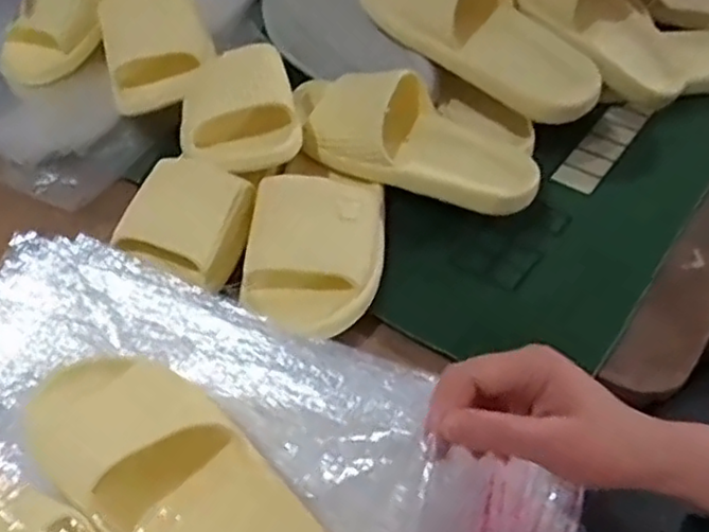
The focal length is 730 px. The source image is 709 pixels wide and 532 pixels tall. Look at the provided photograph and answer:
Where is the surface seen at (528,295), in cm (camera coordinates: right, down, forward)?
(14.3, 2.5, 61.8)

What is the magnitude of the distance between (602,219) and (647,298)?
108mm

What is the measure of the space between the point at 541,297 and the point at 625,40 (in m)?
0.306

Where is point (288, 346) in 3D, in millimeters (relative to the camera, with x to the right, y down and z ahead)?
(-49, 59, 525)

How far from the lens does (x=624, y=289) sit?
622mm

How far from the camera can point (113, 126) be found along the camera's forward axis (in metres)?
0.745

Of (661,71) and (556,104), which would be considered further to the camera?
(661,71)

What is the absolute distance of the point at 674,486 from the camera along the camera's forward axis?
0.407 meters

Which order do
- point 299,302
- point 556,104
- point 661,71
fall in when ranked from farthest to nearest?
point 661,71
point 556,104
point 299,302

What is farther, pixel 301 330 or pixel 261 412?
pixel 301 330

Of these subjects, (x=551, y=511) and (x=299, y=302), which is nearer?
(x=551, y=511)

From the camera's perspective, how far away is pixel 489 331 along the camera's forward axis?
594 mm

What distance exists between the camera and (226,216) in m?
0.598

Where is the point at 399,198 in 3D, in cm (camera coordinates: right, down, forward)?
(3.8, -5.9, 66.3)

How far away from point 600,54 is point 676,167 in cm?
13.8

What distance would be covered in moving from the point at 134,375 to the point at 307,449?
13.1cm

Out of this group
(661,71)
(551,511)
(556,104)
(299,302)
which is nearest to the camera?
(551,511)

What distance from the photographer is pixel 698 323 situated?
1.992 ft

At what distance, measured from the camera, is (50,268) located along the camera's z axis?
547mm

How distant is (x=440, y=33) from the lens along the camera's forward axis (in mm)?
704

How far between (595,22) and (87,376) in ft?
1.951

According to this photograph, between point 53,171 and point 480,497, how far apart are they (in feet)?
1.739

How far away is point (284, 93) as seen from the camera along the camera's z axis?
652mm
